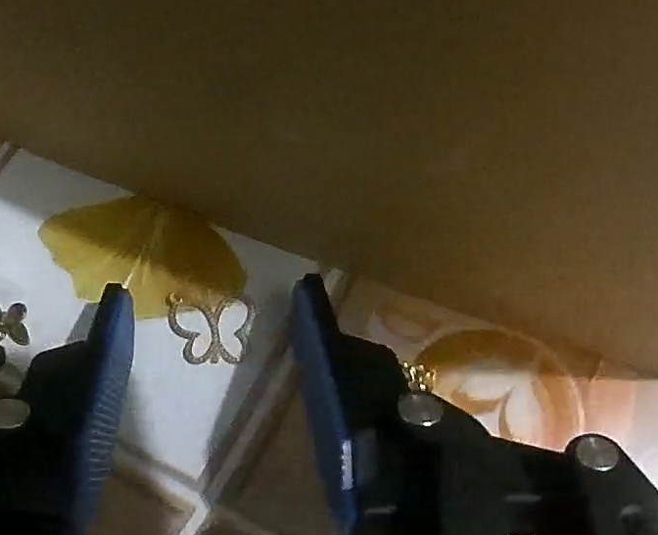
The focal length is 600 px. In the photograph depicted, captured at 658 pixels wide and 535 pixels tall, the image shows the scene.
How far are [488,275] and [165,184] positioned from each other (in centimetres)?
7.3

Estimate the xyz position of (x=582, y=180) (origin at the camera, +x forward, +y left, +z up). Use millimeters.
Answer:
(81, -37, 11)

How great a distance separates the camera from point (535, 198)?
0.290 feet

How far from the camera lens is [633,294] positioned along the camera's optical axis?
103mm

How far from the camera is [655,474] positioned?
12.1cm

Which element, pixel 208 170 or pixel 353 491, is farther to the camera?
pixel 208 170

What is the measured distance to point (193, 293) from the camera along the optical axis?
13.6cm

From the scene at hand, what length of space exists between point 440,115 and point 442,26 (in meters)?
0.02

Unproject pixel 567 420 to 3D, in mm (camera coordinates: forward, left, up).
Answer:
(127, -55, -36)

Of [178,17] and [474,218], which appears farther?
[474,218]

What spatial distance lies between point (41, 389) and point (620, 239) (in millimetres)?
92

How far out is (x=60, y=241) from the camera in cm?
13.9

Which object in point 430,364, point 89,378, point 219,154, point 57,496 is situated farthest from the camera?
point 430,364

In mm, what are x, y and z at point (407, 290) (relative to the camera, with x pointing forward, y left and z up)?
(136, -18, -5)

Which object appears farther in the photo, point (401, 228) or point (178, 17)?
point (401, 228)

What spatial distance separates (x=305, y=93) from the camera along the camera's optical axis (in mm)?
85

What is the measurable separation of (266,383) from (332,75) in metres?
0.07

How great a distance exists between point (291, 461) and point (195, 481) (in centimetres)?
2.0

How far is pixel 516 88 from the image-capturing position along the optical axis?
7.0cm

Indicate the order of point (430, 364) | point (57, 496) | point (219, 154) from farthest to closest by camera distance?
point (430, 364), point (219, 154), point (57, 496)

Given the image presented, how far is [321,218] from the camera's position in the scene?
11.9 centimetres

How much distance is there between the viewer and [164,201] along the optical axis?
0.14 metres

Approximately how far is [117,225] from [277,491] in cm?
7.4
